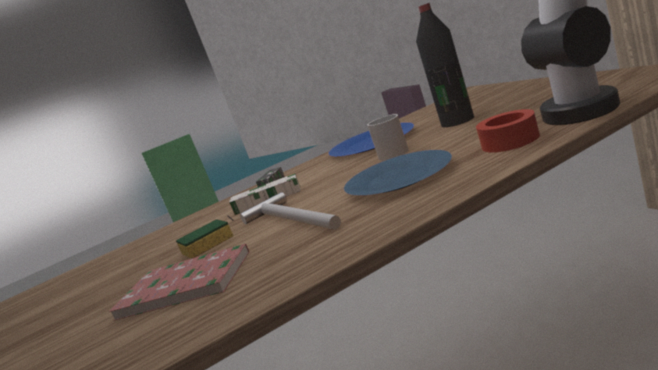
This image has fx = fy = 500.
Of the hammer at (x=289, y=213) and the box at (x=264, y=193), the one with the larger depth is the box.
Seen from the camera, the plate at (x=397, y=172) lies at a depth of 1.07 m.
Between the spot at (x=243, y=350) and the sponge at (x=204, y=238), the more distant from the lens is the spot at (x=243, y=350).
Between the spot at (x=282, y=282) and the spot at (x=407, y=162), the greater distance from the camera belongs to the spot at (x=407, y=162).
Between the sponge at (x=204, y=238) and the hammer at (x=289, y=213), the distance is 0.18 m.
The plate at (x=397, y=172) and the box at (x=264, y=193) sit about 0.34 m from each other.
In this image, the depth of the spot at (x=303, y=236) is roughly 0.91 m.
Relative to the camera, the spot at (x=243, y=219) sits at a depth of 1.11 m.
